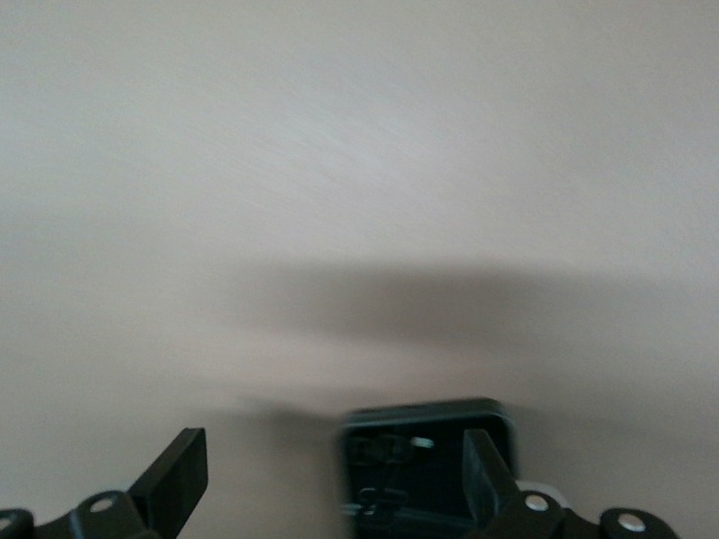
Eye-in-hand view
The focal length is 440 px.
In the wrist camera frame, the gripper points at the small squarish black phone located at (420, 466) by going down.
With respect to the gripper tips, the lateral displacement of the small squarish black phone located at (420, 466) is 34 millimetres right.
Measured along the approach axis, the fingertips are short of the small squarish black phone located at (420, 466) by 13 millimetres.
